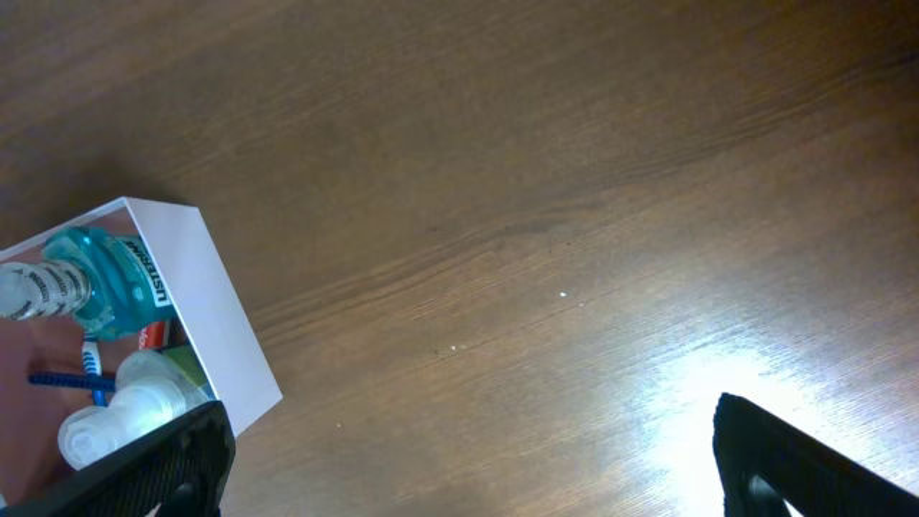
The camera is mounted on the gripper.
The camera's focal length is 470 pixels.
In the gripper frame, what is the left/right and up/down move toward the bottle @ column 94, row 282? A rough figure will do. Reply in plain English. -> The gripper should go 22 centimeters left and 6 centimeters down.
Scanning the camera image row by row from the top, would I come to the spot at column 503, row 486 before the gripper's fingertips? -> No.
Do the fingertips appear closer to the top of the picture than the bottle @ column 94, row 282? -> No.
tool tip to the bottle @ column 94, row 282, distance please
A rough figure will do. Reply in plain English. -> The gap is 29 centimeters.
